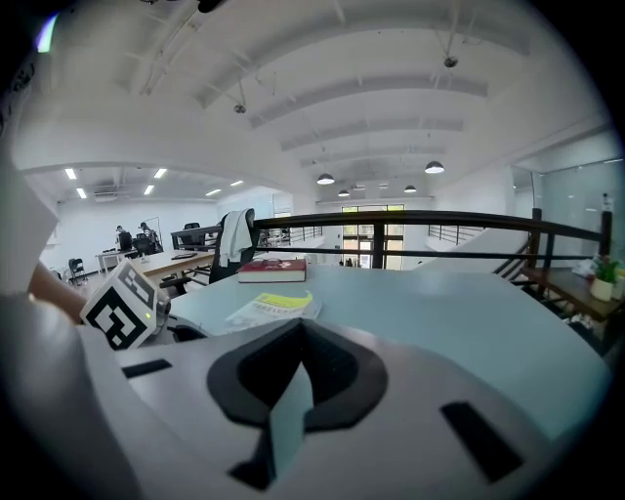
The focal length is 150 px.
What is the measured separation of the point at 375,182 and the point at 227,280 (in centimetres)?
676.8

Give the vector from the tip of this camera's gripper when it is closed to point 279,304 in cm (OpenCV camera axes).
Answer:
(-6.6, 9.5, 27.4)

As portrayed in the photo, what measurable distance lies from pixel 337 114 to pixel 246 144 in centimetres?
250.2

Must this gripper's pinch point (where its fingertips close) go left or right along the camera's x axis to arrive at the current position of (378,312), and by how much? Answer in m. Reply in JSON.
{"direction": "right", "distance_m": 0.184}

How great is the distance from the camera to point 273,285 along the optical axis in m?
0.533

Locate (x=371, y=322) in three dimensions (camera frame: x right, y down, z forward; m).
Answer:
(0.146, 0.166, 0.297)

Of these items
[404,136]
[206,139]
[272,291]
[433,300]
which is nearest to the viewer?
[433,300]

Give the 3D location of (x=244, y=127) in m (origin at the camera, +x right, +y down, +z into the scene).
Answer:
(-1.581, -3.106, 2.967)

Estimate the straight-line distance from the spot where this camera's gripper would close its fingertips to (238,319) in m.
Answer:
0.284

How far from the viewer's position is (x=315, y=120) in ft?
10.671

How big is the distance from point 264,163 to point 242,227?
3888 mm

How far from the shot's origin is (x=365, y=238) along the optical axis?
7.257 metres

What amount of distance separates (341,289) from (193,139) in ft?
12.001

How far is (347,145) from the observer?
167.91 inches

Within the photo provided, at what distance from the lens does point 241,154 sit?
10.496 feet

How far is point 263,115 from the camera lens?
9.288 feet

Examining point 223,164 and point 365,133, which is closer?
point 223,164

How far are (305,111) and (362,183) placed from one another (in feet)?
12.864

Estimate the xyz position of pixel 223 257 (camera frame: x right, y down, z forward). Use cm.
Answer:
(-62.6, 6.1, 102.1)

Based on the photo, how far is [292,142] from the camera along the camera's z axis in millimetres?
4129

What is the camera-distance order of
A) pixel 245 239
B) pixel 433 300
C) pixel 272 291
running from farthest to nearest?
1. pixel 245 239
2. pixel 272 291
3. pixel 433 300

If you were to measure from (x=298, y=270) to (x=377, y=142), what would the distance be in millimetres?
5447

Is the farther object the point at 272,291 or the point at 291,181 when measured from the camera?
the point at 291,181

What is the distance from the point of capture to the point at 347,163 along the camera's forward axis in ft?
17.559

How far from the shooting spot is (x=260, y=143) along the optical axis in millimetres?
3650

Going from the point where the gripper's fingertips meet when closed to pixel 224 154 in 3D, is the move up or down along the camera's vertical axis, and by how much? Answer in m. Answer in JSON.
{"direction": "up", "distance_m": 2.210}
